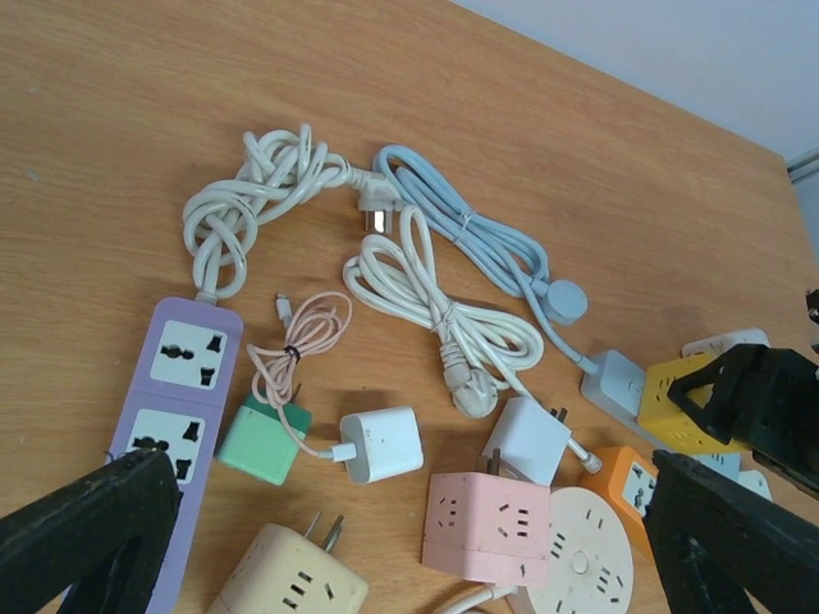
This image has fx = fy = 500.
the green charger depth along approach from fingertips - 143 millimeters
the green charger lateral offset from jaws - left by 85 millimeters
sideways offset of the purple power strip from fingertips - left by 125 millimeters
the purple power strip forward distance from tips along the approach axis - 144 millimeters
